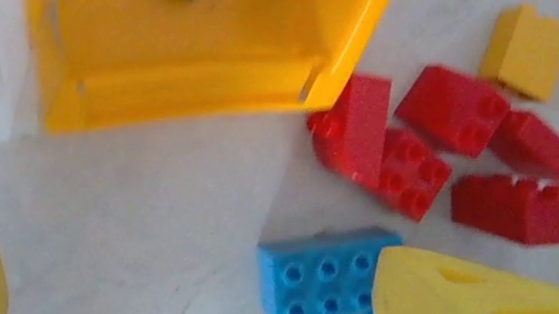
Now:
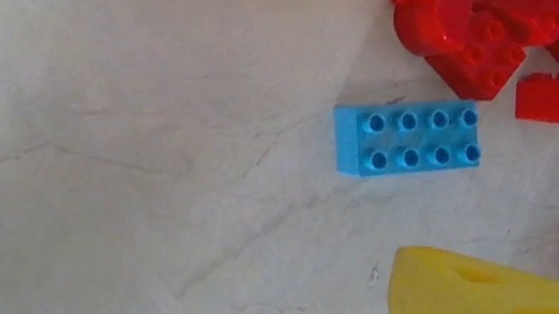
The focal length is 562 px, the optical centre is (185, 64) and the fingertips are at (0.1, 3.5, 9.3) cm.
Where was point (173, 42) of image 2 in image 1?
[78, 209]
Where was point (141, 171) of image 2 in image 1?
out of view
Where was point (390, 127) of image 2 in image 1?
[308, 276]
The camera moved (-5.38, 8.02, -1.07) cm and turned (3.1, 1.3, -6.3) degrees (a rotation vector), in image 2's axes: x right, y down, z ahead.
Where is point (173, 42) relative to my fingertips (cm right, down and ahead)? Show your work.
Same point in image 1: (78, 209)
Lens distortion: small
Corrected for the turn = (78, 209) rotated by (-3.1, -1.3, 6.3) degrees = (46, 229)
Parallax in y = 229 − 42 = 187 px
Pixels from centre = 229 − 64 = 165 px
Depth = (focal length × move down − pixels from centre × move ahead) / parallax = (562 × 8.02 − 165 × (-1.07)) / 187 = (4507.24 − (-176.55)) / 187 = 4683.79 / 187 = 25.0 cm
Right of the camera = (x − centre x) × depth / focal length = (173 − 185) × 25.0 / 562 = -0.5 cm
Down from the camera = (y − centre y) × depth / focal length = (42 − 64) × 25.0 / 562 = -1.0 cm
Offset = (right, down, depth) − fingertips = (-0.5, -1.0, 25.0) − (0.1, 3.5, 9.3) = (-0.6, -4.5, 15.7) cm
Between the fingers? no
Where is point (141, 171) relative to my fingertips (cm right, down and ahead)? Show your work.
Same point in image 1: out of view, so can't triangulate
Estimated depth ≈ 24.1 cm
Right of the camera = (x − centre x) × depth / focal length = (141 − 185) × 24.1 / 562 = -1.9 cm
Down from the camera = (y − centre y) × depth / focal length = (171 − 64) × 24.1 / 562 = 4.6 cm
Offset = (right, down, depth) − fingertips = (-1.9, 4.6, 24.1) − (0.1, 3.5, 9.3) = (-2.0, 1.1, 14.8) cm
Between the fingers? no
